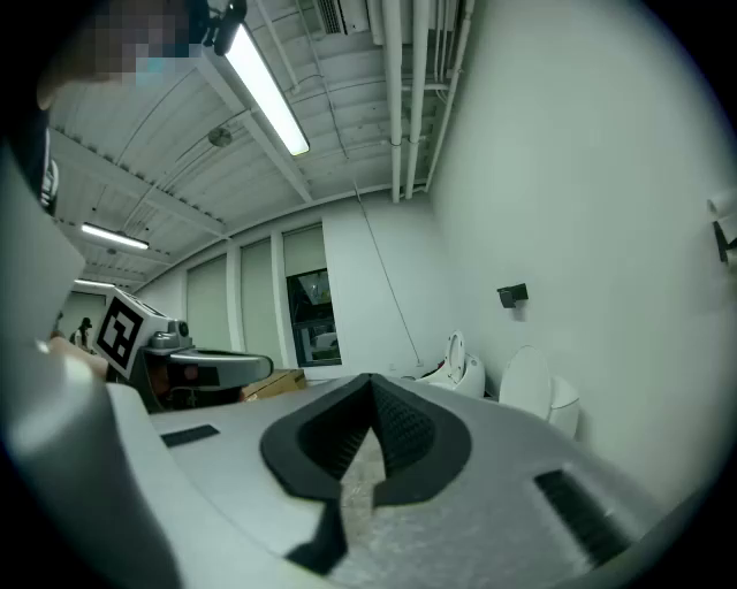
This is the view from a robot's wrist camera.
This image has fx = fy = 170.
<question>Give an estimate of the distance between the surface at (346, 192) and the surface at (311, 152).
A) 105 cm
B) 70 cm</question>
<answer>B</answer>
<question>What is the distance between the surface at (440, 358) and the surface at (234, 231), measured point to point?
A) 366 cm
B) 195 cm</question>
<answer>A</answer>
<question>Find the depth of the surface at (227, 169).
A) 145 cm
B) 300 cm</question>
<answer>A</answer>
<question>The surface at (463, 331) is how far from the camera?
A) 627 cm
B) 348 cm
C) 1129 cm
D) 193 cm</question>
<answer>D</answer>
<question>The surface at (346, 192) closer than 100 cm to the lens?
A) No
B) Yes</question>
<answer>A</answer>
